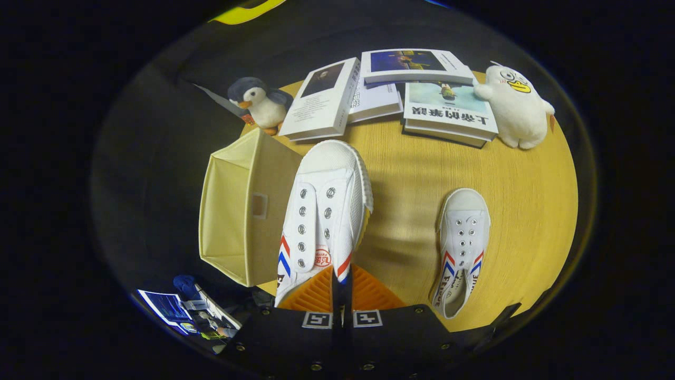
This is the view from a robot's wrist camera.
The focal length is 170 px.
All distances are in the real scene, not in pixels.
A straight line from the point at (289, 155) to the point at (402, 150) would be 8.3 inches long.
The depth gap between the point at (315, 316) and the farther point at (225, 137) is 28.4 inches.
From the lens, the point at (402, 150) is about 11.9 inches away.
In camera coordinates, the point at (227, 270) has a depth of 8.5 inches.
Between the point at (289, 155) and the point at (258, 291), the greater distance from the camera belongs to the point at (258, 291).
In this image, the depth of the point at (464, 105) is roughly 7.7 inches.
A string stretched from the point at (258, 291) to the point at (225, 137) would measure 42.9 inches.
